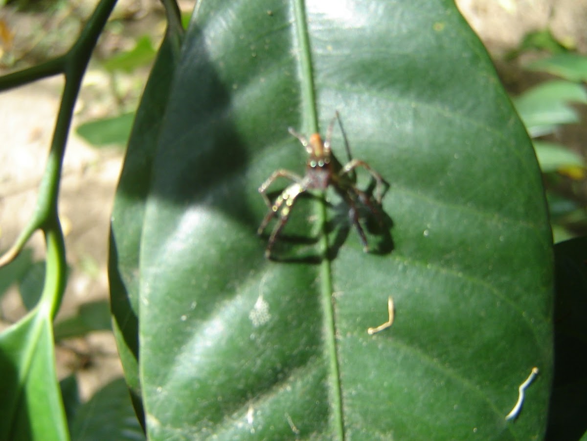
Input: Can you tell how far the jumping spider at (x=320, y=181) is from the camera? [cm] Answer in JSON.
Output: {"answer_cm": 10.3}
Input: How much jaw opening does the jumping spider at (x=320, y=181) require? [cm] Answer in JSON.
Output: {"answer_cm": 1.6}
